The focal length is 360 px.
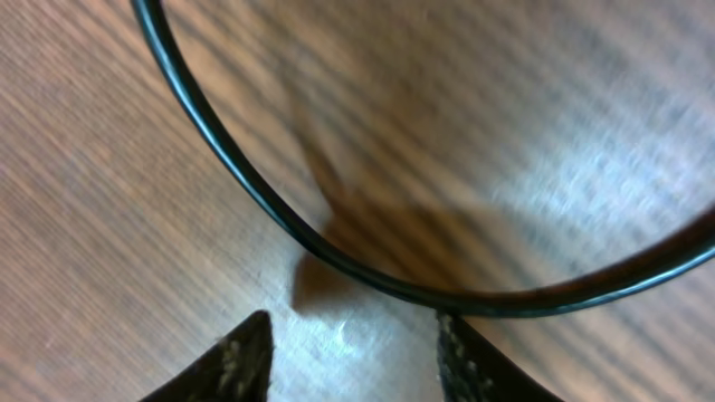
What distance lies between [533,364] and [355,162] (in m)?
0.070

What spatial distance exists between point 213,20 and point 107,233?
0.075 meters

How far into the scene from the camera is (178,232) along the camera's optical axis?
110mm

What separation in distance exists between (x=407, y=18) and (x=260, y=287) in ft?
0.269

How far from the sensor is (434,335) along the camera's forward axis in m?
0.099

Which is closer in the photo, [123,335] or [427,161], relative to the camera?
[427,161]

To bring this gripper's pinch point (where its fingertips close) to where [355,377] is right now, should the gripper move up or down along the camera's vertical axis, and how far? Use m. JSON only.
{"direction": "down", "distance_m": 0.019}

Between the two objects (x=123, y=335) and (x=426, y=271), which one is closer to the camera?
(x=426, y=271)

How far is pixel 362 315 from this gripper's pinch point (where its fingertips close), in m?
0.007

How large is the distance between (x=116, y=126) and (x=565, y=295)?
131mm

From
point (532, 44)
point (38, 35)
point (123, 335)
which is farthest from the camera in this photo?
point (123, 335)

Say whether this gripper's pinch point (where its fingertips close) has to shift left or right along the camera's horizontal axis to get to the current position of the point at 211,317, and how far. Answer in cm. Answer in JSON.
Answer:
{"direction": "left", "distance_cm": 4.6}

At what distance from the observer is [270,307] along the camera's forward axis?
10.8cm

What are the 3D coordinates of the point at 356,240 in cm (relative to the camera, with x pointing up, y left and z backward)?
(-1.0, 0.0, -9.7)

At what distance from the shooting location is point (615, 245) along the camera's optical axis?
0.273 feet

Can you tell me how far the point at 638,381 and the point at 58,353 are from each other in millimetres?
188

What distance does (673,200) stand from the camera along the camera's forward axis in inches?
3.09

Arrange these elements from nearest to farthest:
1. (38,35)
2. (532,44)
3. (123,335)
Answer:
(532,44)
(38,35)
(123,335)

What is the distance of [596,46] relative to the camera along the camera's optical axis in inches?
2.96

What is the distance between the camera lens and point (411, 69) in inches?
3.31

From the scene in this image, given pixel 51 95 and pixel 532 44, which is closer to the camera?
pixel 532 44

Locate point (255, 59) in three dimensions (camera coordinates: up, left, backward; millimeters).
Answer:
(36, 26, -92)

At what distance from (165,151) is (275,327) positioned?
0.061 m

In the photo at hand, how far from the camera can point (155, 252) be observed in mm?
113

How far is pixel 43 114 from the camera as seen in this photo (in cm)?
11.0

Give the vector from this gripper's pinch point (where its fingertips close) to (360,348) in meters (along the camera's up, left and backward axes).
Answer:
(-0.009, -0.001, -0.009)

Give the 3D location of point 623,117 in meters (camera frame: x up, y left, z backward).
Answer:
(0.018, -0.057, -0.077)
